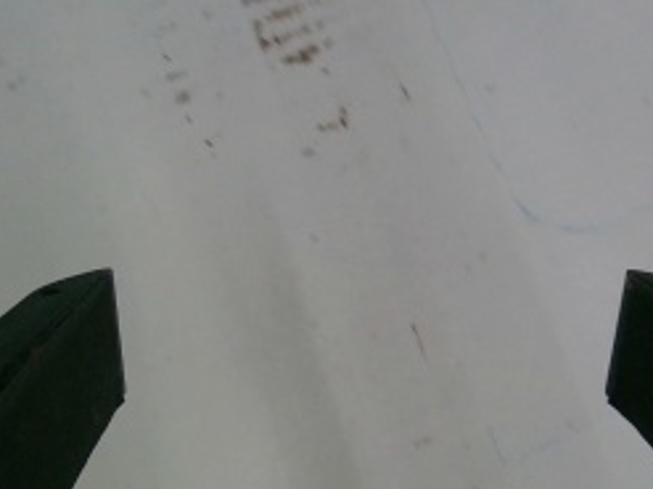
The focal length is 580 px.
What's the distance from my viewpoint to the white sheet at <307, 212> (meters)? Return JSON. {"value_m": 0.238}
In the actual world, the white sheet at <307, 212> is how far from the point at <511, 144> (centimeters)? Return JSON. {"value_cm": 9.6}
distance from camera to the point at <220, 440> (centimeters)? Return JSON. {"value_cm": 21.7}
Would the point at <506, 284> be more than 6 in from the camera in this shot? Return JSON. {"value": true}
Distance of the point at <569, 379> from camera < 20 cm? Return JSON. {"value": false}
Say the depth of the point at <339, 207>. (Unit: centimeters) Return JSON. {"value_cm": 24.0}
